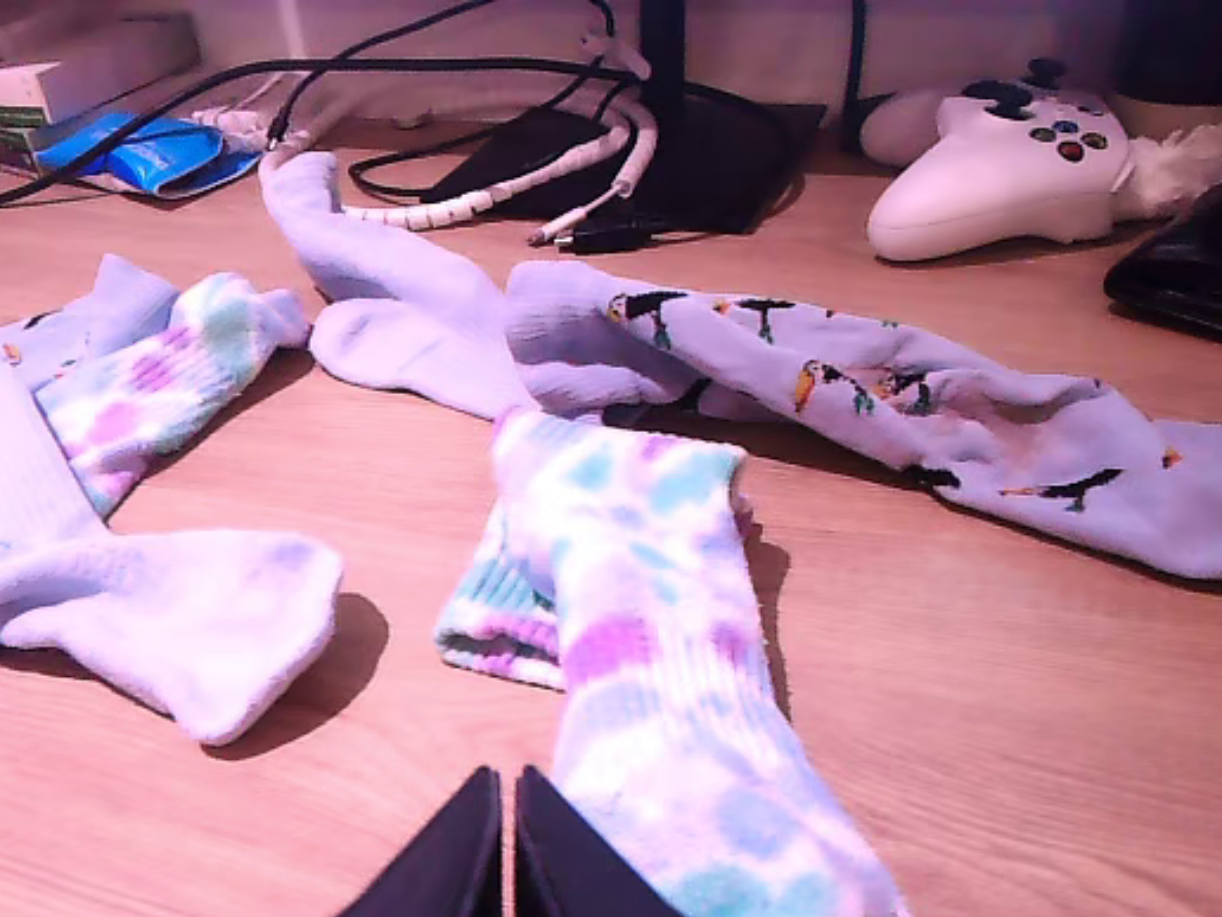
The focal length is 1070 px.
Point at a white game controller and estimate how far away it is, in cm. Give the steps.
Pixel: (1028, 159)
Edge pixels: (897, 179), (1129, 150)
Apparent size = sqrt((1129 - 897)**2 + (179 - 150)**2) = 234 px
Actual size ~ 9.5 cm
Distance = focal length * actual size / apparent size = 1070 * 9.5 / 234 = 43.4 cm
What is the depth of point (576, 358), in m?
0.37
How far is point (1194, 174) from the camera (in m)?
0.46
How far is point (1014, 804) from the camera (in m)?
0.24
